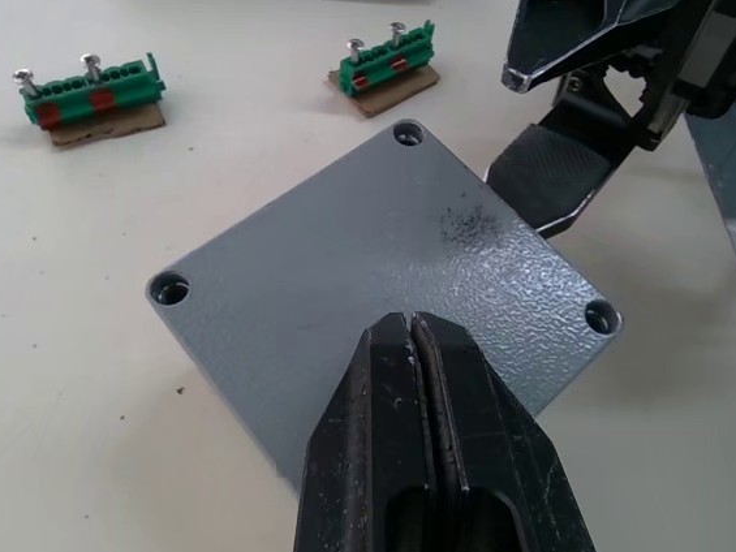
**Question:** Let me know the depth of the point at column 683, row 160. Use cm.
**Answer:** 23.0 cm

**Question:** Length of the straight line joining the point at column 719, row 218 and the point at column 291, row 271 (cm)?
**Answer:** 19.7 cm

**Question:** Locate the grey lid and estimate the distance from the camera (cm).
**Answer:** column 387, row 263, 11.3 cm

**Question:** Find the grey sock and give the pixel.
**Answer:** I don't see the grey sock anywhere in the frame.

